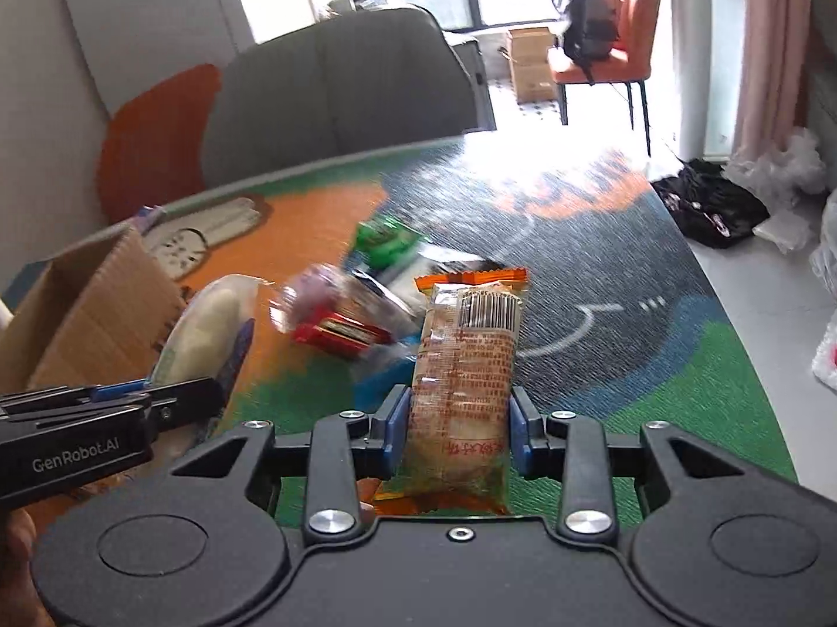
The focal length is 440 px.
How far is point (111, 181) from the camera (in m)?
0.772
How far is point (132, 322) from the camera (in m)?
0.255
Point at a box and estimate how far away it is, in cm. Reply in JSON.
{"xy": [101, 310], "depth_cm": 22.6}
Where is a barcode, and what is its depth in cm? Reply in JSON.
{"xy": [479, 307], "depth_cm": 14.8}
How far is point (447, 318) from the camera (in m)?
0.148
